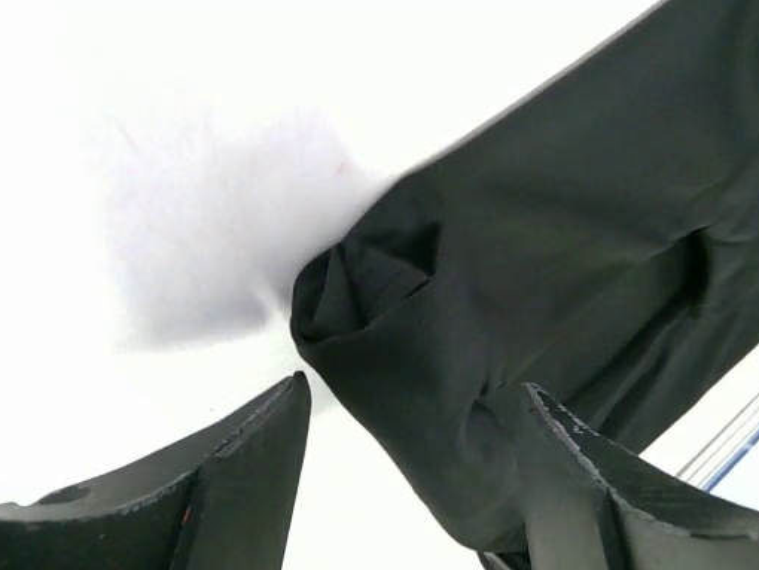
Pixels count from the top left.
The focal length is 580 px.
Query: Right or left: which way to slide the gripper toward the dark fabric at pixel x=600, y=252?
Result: right
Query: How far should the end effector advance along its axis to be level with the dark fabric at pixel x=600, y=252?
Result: 0.086 m
